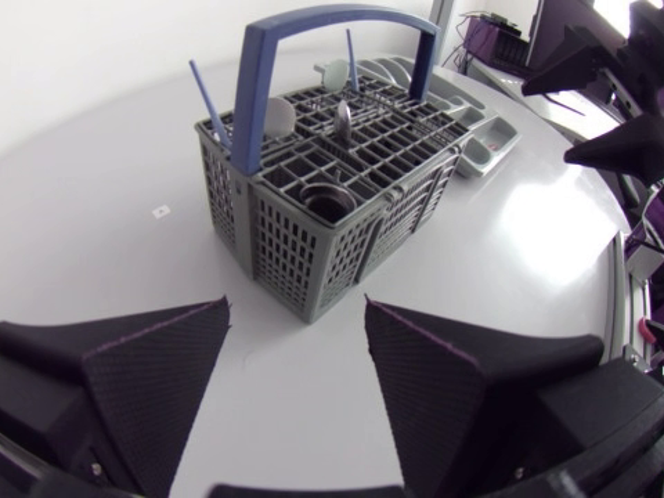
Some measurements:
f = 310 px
Q1. Estimate the distance from the camera to the surface at x=566, y=311. (in centimetres)
A1. 30.3 cm

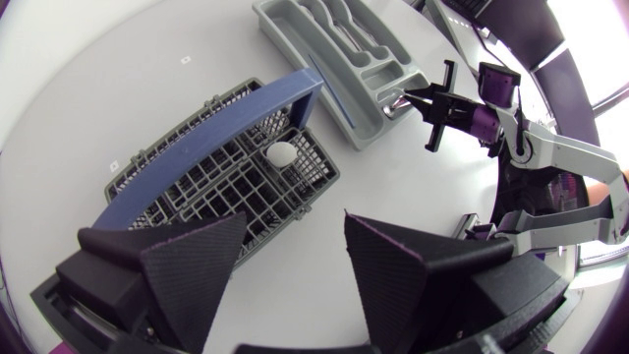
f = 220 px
Q2. Estimate the distance from the camera to the basket at x=198, y=187. (in centimetres)
A2. 19.0 cm

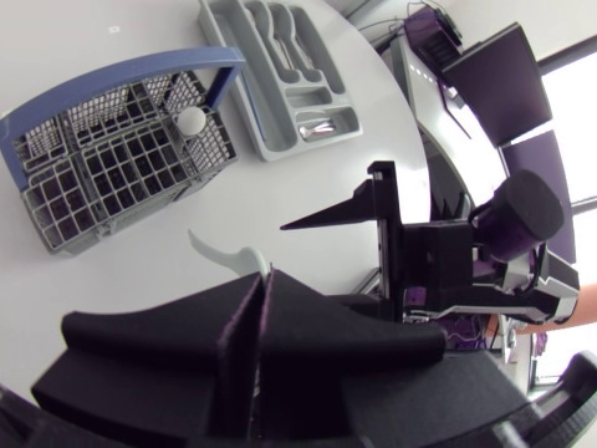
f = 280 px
Q3. Estimate the distance from the camera to the basket at x=77, y=204. (in centimetres)
A3. 19.1 cm

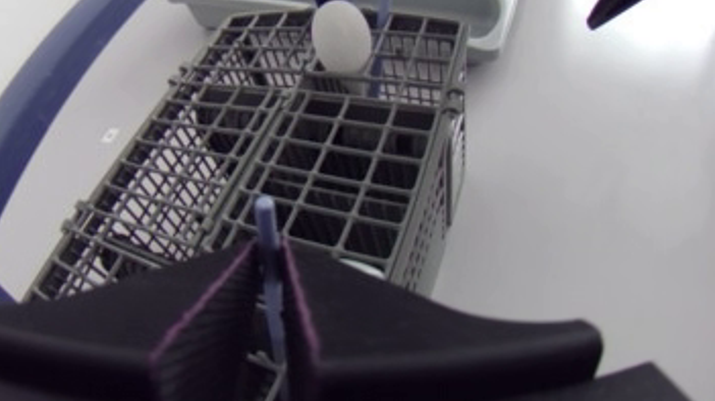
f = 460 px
Q4. Estimate the distance from the camera to the surface at x=551, y=53. (in centimetres)
A4. 36.3 cm

